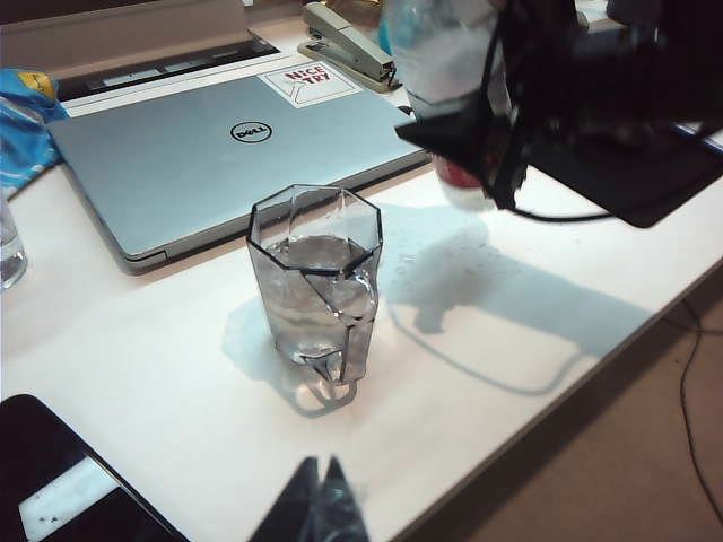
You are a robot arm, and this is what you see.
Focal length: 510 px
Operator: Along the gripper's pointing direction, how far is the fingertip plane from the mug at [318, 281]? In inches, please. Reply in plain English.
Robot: Roughly 6.6 inches ahead of the tips.
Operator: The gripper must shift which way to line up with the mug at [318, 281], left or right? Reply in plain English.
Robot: Left, judging by the image.
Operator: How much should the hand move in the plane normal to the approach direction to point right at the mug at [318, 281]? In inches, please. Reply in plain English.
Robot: Go 0.8 inches to the left and 2.2 inches down.
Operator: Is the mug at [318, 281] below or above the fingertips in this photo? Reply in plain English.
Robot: The mug at [318, 281] appears above the fingertips in the photo.
